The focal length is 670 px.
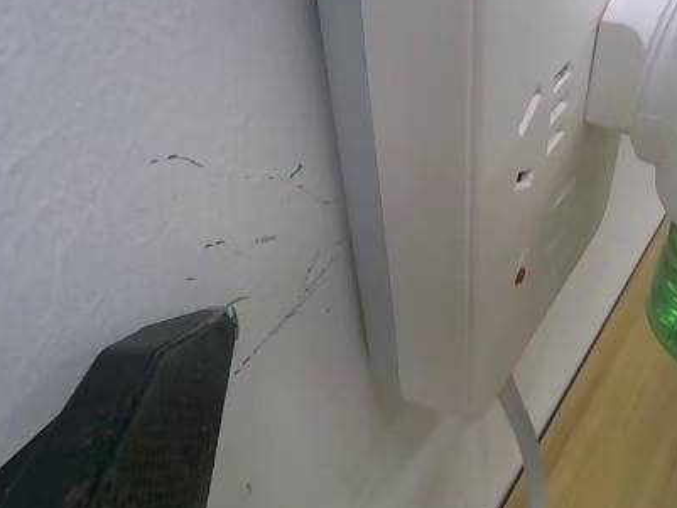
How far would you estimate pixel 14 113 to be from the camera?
0.077m

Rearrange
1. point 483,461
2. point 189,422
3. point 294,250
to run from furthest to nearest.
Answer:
point 483,461 → point 294,250 → point 189,422

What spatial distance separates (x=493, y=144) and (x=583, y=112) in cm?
3.6

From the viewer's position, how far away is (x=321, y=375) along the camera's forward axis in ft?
0.450

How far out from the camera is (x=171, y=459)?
0.078 metres

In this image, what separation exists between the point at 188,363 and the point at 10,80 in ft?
0.123

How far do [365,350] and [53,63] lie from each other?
90 mm

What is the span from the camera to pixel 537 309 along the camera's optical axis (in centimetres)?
15.4

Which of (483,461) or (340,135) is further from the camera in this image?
(483,461)

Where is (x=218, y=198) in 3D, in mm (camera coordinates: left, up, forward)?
(18, 8, 102)

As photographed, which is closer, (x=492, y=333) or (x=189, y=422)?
(x=189, y=422)

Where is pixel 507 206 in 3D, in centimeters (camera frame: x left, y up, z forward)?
(-3.0, 0.8, 11.7)

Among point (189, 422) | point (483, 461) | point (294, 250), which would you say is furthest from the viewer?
point (483, 461)

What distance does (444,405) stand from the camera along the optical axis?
143 mm

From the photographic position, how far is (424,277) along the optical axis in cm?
12.2

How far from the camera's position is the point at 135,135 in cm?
8.8

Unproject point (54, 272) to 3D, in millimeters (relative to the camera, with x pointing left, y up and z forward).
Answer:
(35, -2, 86)

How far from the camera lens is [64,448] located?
6.7 cm

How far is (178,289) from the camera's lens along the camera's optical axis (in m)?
0.101

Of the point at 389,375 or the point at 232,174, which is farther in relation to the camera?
the point at 389,375

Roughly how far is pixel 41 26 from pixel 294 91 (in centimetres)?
3.9
